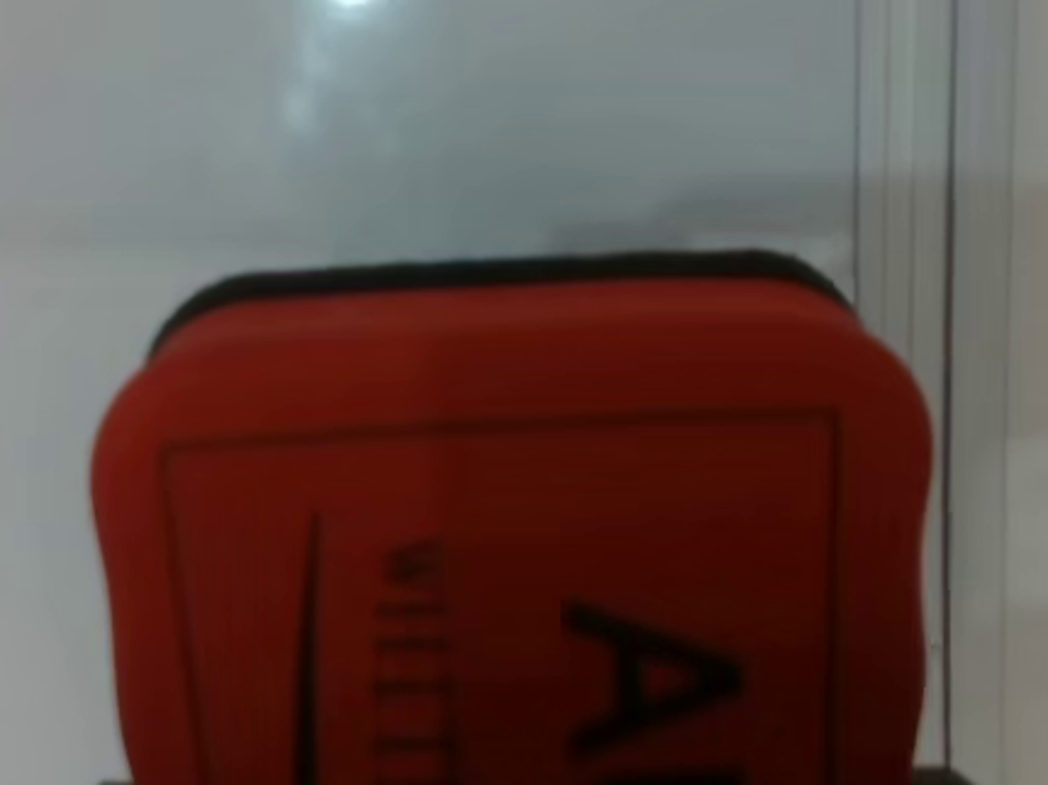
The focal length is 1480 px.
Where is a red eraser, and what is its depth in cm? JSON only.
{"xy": [508, 669], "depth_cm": 9.0}
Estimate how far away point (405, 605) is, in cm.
8.9
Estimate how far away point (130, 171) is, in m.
0.18
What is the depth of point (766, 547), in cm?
8.9
